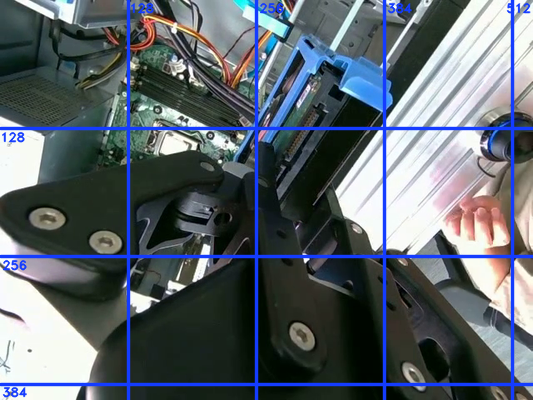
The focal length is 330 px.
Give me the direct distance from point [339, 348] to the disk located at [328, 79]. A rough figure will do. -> 94 millimetres
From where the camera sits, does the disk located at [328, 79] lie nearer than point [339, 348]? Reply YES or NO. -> NO
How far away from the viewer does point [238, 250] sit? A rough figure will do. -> 99 millimetres
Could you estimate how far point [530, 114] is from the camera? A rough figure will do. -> 429 millimetres
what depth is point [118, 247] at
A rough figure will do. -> 68 millimetres
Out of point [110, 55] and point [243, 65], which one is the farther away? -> point [110, 55]
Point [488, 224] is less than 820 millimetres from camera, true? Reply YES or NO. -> YES
